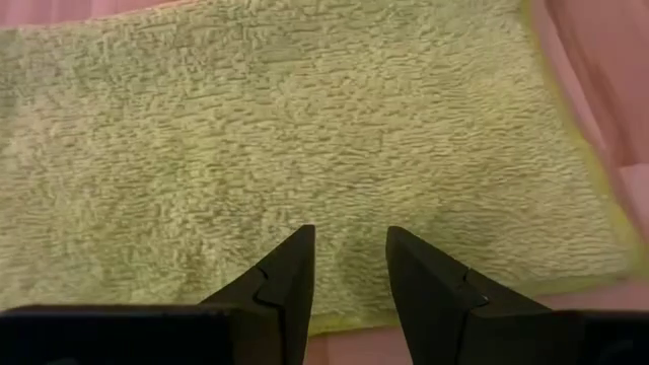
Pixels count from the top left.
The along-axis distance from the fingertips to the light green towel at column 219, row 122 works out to 1.6 in.
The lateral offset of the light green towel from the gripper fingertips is 2.2 in to the left.
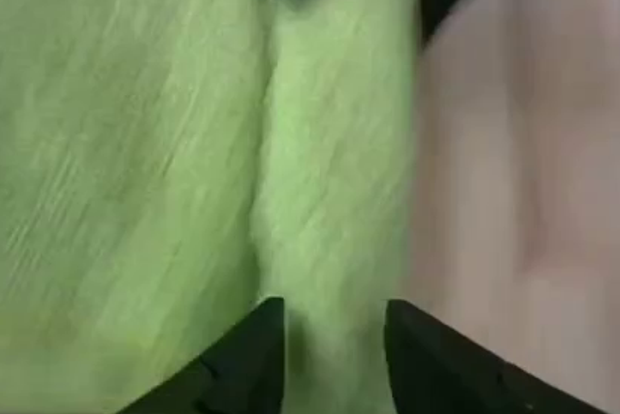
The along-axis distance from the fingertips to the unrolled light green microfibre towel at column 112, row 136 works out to 0.7 in.
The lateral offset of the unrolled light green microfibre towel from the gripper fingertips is 2.1 in to the left.
